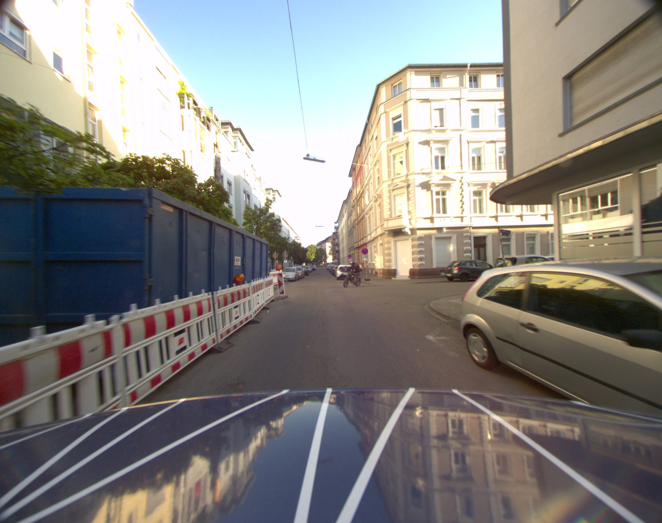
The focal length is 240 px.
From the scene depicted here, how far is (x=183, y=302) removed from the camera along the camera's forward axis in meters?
3.91

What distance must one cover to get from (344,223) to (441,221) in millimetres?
41599

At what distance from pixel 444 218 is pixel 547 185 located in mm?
13948

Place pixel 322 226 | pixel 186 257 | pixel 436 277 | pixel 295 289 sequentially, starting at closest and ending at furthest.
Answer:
pixel 186 257, pixel 295 289, pixel 436 277, pixel 322 226

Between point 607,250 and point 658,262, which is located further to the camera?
point 607,250

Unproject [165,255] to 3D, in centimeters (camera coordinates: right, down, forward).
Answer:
(-237, -8, 348)

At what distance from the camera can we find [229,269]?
5771mm

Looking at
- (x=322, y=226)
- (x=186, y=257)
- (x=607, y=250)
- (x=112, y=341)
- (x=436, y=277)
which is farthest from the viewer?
(x=322, y=226)

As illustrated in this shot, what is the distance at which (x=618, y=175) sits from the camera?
190 inches

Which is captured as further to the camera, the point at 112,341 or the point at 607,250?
the point at 607,250

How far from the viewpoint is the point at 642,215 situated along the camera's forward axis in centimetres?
447

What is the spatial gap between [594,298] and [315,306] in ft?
26.5

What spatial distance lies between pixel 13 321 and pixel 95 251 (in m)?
1.27

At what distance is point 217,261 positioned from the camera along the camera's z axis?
5179mm

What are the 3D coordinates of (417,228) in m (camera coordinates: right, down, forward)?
(6.88, -2.59, 19.48)

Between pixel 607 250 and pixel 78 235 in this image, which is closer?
pixel 78 235

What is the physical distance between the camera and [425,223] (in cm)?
1967

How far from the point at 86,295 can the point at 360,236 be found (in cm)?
3534

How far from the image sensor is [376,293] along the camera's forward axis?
1239 cm

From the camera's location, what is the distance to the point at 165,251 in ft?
11.4

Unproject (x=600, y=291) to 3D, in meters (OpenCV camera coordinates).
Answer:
(2.27, 0.25, 2.06)

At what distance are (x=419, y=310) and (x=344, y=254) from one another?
192 feet

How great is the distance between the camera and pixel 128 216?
297 cm
